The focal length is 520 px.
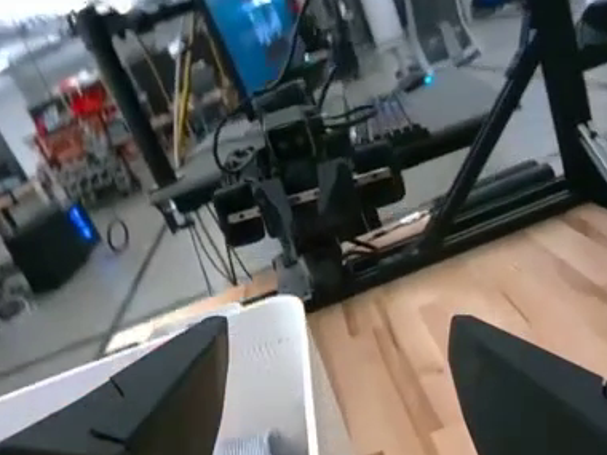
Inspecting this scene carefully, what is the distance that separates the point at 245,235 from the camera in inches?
21.39

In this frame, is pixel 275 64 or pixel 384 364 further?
pixel 275 64

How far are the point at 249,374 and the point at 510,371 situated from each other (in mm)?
279

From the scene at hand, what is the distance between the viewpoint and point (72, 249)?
175.15 inches

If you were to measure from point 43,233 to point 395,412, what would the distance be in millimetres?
4370

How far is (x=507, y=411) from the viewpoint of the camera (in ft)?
0.271

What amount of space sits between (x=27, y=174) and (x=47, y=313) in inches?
56.59

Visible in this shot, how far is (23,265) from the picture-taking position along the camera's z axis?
4180mm

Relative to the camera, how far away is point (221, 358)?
3.75 inches

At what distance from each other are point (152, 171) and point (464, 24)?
126.86 inches

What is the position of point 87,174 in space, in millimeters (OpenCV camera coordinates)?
(-1989, -482, 4726)

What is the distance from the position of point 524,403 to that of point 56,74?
4995 mm

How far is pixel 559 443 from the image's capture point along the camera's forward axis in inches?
2.73

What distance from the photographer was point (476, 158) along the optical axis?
2.191 feet

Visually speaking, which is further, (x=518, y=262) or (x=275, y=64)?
(x=275, y=64)

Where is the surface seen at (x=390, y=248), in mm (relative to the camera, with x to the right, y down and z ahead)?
(123, 30, 736)

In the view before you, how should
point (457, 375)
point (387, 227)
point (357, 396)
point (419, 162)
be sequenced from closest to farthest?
point (457, 375)
point (357, 396)
point (387, 227)
point (419, 162)

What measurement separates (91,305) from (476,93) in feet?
10.249

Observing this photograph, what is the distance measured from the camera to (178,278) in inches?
131.38

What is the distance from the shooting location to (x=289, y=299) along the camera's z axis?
0.317 meters

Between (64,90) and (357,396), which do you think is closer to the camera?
(357,396)

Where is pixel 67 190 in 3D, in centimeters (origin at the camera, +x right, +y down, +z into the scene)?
(-214.9, -33.3, 468.1)

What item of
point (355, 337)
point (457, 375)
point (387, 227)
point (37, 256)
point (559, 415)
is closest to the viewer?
point (559, 415)
